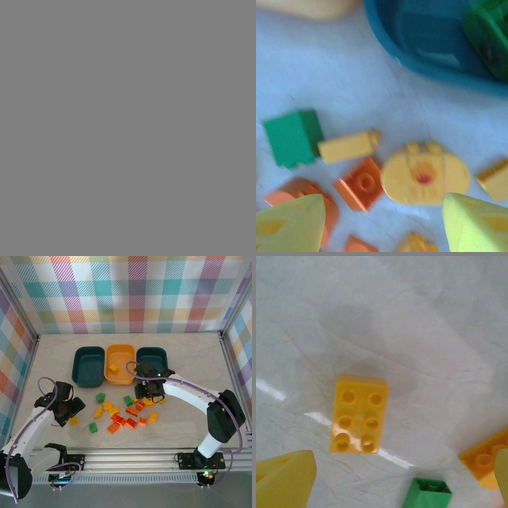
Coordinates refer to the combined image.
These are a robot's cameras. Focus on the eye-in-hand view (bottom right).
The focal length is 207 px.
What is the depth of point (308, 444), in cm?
14.4
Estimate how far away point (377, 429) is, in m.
0.129
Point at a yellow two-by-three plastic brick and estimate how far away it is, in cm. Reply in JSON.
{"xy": [357, 414], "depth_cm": 12.6}
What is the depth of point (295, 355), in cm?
12.7
